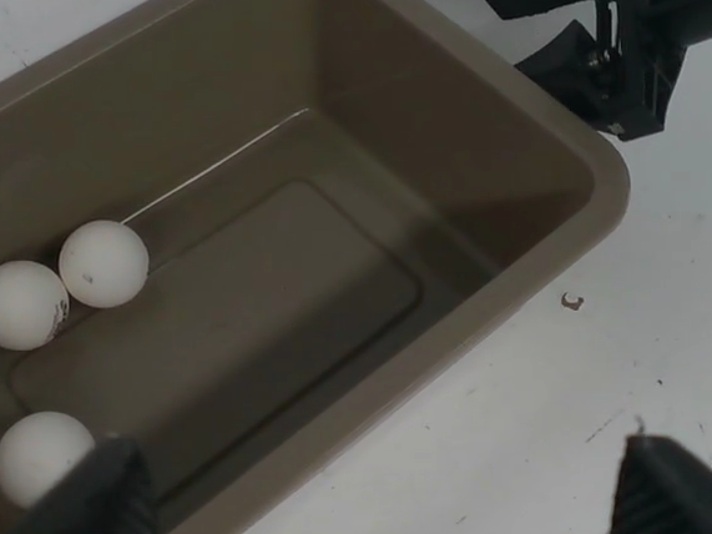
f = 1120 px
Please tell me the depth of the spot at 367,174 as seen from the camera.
about 56.5 centimeters
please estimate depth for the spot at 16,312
about 48.3 centimeters
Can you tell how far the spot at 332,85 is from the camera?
about 56.8 centimeters
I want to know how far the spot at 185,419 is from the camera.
about 48.8 centimeters
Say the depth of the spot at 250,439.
about 48.2 centimeters
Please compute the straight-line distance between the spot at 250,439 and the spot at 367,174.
about 15.5 centimeters
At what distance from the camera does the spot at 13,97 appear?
about 47.2 centimeters
